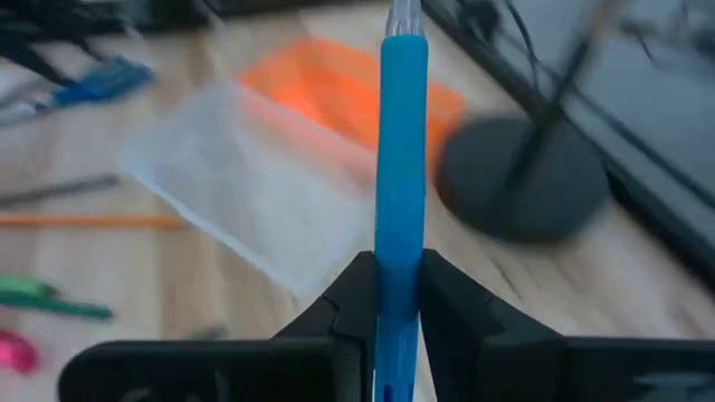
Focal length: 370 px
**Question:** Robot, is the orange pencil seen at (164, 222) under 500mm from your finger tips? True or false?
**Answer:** true

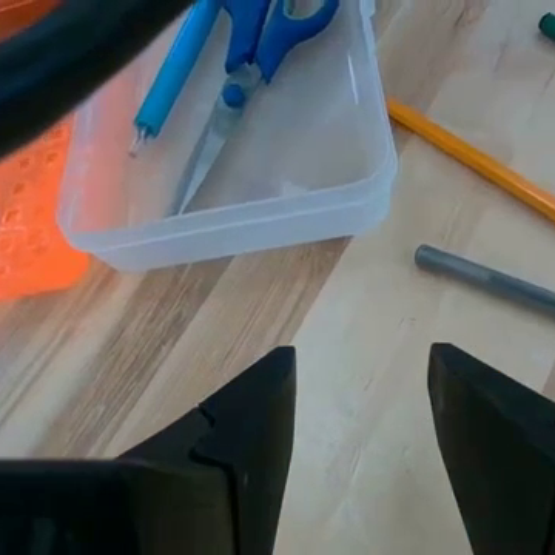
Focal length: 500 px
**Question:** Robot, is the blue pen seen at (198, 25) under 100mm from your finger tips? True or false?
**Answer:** false

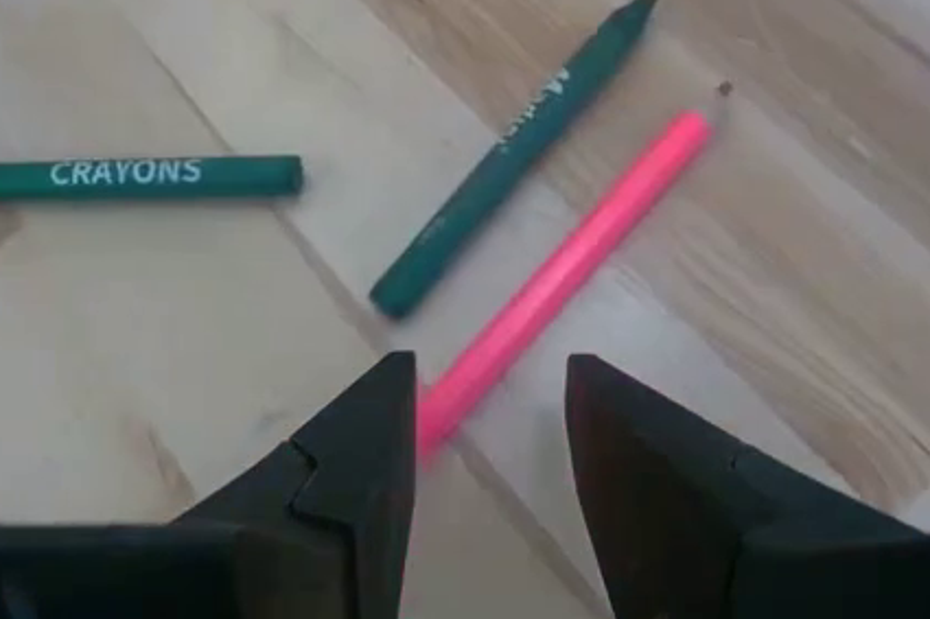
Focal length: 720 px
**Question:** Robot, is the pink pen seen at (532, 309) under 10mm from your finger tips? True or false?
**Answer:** false

